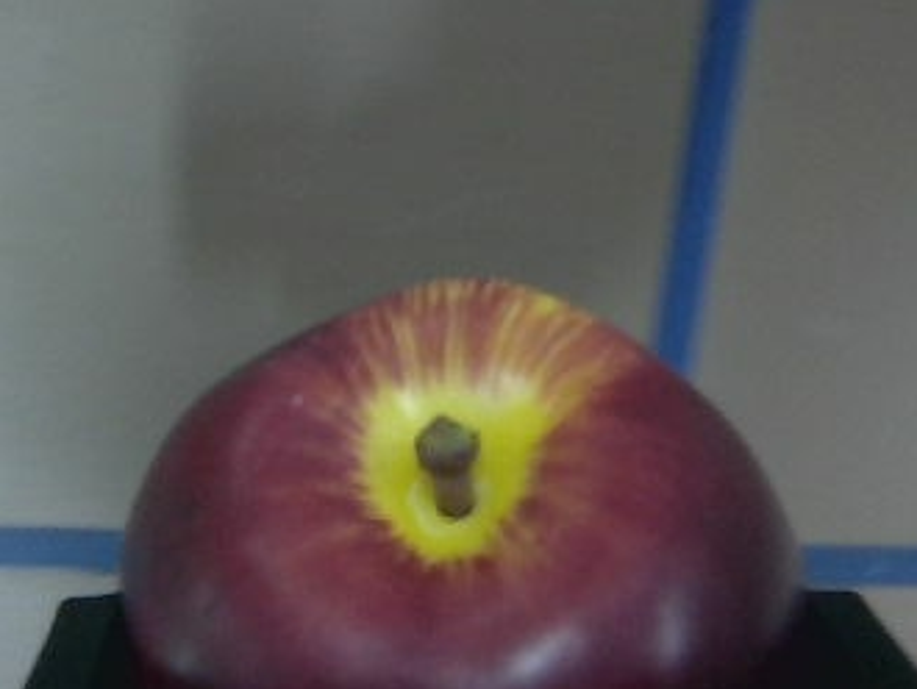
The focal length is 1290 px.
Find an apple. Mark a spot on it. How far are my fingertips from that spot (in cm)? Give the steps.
Where the fingertips would meet: pixel (454, 639), depth ≈ 16.0 cm
Apple: pixel (462, 573), depth ≈ 13.0 cm
Ahead = object depth - fingertip depth = 13.0 - 16.0 = -3.0 cm
Right of the fingertips ≈ -0.2 cm
Down from the fingertips ≈ -1.8 cm
Total distance = √(ahead² + right² + down²) = √((-3.0)² + (-0.2)² + (-1.8)²) = 3.5 cm
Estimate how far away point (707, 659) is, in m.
0.129
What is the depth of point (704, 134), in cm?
27.0
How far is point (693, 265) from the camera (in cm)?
27.5
